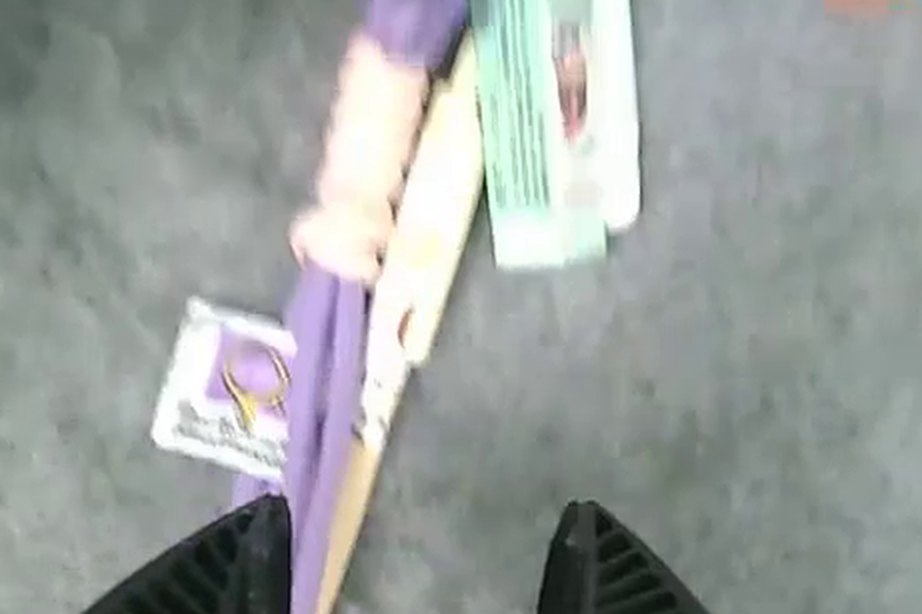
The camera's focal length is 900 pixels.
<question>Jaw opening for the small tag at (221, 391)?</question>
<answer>Approx. 2.3 centimeters</answer>
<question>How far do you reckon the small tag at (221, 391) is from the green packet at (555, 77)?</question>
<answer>Approx. 8.4 centimeters</answer>
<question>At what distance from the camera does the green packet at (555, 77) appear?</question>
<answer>Approx. 15.3 centimeters</answer>
